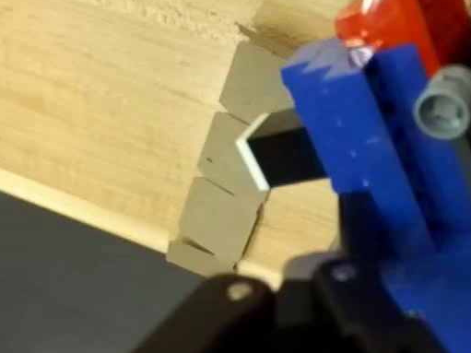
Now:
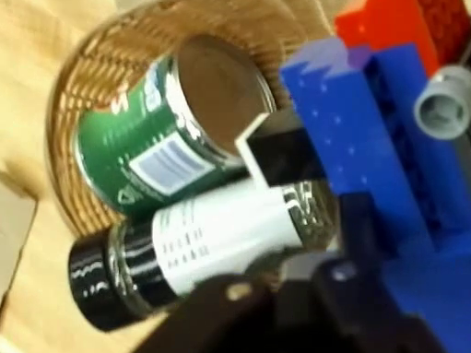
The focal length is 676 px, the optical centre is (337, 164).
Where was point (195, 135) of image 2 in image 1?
out of view
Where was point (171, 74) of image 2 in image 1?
out of view
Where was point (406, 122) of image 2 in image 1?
moved
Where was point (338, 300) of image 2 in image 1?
on the gripper
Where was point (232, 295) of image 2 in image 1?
on the gripper
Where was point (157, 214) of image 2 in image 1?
out of view
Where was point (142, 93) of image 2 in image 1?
out of view
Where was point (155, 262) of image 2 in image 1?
out of view
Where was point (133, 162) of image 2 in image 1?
out of view
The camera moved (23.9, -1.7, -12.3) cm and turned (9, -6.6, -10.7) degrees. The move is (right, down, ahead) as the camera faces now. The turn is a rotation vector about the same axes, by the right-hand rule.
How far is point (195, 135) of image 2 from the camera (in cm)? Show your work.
Match in image 1: out of view, so can't triangulate
Depth ≈ 29.1 cm
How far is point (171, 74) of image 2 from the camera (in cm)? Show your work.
Match in image 1: out of view, so can't triangulate
Depth ≈ 29.4 cm
